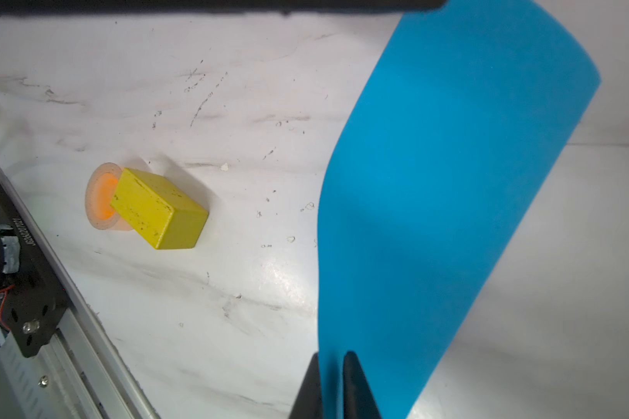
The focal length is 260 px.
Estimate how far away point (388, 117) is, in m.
0.150
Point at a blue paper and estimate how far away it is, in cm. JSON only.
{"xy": [483, 82], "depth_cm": 13.4}
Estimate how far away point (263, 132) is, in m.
0.182
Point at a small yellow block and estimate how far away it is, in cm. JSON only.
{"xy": [156, 208], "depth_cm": 17.0}
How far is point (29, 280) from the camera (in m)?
0.249
